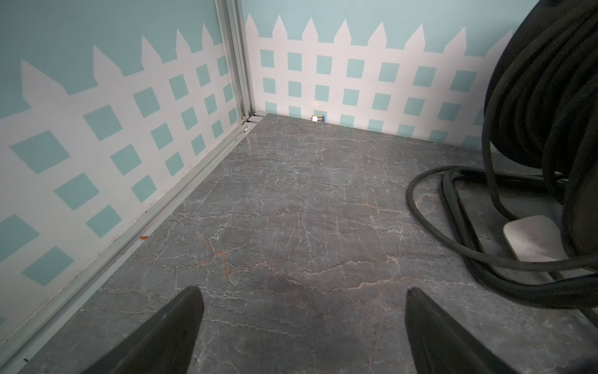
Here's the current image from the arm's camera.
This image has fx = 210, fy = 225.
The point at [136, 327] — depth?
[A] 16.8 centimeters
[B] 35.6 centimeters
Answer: [A] 16.8 centimeters
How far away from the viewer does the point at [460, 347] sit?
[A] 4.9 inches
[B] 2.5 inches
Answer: [B] 2.5 inches
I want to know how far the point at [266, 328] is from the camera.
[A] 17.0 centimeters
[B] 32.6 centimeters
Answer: [A] 17.0 centimeters
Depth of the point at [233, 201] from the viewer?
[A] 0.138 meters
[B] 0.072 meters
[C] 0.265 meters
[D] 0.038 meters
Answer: [C] 0.265 meters
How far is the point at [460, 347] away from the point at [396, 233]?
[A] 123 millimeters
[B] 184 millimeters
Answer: [B] 184 millimeters
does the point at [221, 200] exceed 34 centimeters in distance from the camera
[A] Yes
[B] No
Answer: [B] No
